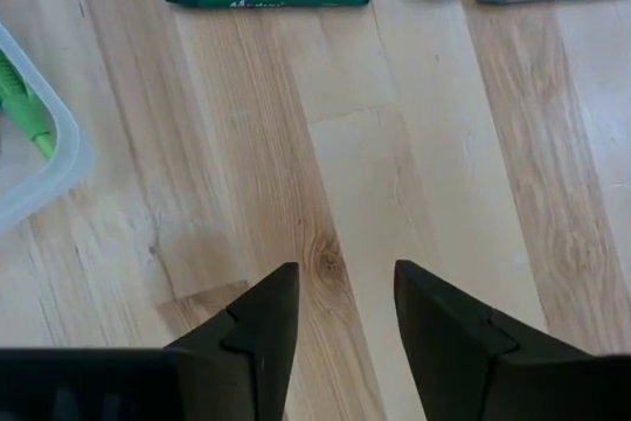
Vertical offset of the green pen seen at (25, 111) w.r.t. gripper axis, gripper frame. up by 43 millimetres
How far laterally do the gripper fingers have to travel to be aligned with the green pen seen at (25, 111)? left by 125 millimetres
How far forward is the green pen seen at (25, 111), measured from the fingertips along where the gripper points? 56 millimetres
